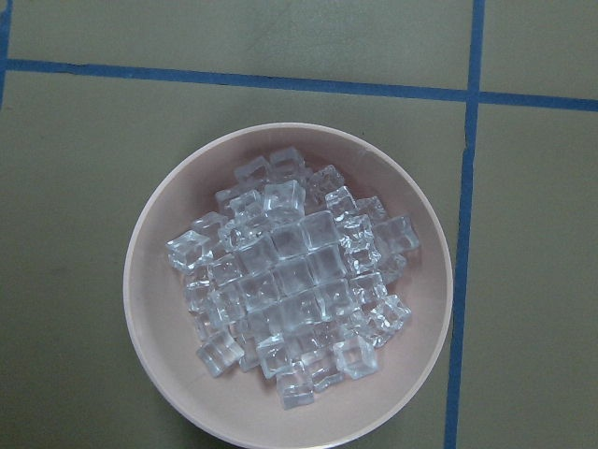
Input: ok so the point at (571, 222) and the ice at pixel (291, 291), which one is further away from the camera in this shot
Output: the point at (571, 222)
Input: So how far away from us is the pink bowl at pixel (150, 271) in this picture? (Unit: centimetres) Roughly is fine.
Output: 29 cm
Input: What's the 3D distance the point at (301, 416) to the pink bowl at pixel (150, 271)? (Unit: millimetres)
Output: 142 mm
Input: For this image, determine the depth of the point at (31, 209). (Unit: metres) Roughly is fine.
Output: 0.36 m
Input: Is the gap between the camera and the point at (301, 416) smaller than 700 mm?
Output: yes
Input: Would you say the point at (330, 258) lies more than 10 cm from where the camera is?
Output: yes
